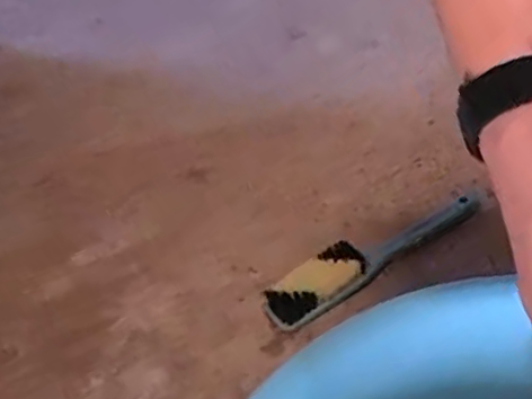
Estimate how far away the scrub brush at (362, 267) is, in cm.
60.2
